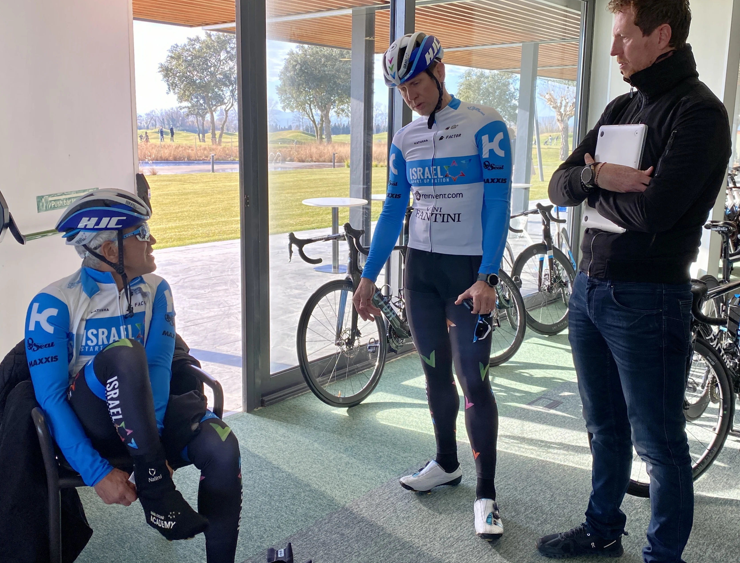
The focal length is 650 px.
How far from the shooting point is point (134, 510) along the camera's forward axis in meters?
2.36

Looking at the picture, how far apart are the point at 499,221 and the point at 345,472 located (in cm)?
125

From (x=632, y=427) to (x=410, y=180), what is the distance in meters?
1.09

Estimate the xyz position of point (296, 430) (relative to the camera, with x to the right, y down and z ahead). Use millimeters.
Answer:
(-343, 701, 3062)

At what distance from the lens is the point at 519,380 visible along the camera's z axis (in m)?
3.87

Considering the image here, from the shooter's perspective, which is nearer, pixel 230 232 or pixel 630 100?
pixel 630 100

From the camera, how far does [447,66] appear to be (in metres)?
4.50

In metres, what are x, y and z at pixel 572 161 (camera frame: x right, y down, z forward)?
(0.59, -0.35, 1.89)

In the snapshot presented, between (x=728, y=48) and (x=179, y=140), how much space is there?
4930 mm

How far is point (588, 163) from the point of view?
172 centimetres

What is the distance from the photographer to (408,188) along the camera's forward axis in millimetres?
2383

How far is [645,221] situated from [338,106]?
7.86ft

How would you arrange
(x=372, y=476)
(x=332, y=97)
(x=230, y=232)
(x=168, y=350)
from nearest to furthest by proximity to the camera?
(x=168, y=350), (x=372, y=476), (x=332, y=97), (x=230, y=232)

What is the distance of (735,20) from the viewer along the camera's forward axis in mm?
5082

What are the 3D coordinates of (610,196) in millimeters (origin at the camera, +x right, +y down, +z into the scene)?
(624, -222, 1686)

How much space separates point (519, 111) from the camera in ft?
17.2

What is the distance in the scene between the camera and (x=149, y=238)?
1.71 meters

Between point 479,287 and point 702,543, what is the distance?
1171 mm

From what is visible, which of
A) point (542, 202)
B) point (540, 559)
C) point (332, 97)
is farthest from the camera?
point (542, 202)

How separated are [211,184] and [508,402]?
402 inches

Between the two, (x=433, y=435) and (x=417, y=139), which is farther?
(x=433, y=435)

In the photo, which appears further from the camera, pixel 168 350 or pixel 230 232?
pixel 230 232

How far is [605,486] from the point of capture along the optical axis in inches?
79.6
